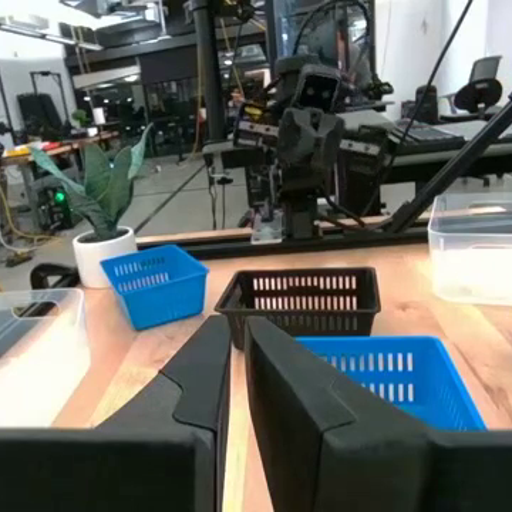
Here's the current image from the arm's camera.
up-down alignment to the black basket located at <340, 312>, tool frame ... Down by 138 millimeters.
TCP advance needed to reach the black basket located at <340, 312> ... 294 millimeters.
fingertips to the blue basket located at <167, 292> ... 434 millimeters.
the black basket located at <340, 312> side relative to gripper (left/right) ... Right.
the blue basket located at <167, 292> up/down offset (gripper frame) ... Down by 164 millimeters.
